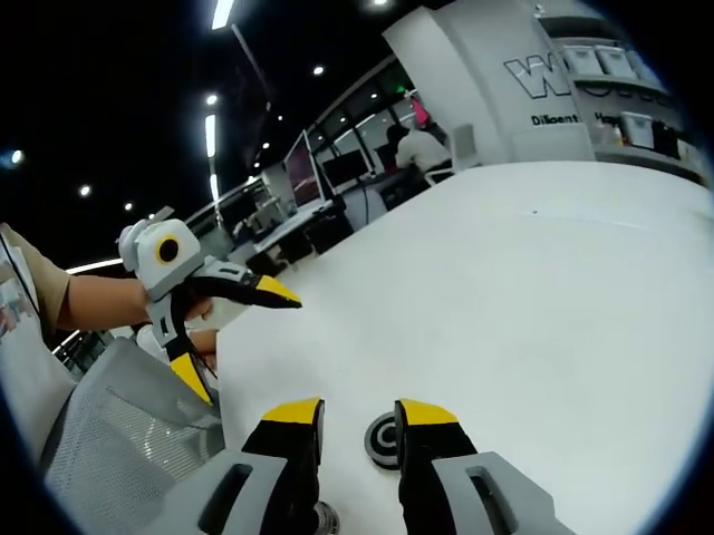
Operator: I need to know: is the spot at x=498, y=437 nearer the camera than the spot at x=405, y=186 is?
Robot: yes
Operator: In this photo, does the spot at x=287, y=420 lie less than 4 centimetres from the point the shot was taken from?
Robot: no
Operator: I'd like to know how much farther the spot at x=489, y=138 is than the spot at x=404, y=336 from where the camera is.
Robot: approximately 135.7 centimetres
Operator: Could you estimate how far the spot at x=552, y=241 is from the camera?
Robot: approximately 25.1 centimetres
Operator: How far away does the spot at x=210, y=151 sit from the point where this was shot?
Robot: approximately 230.8 centimetres
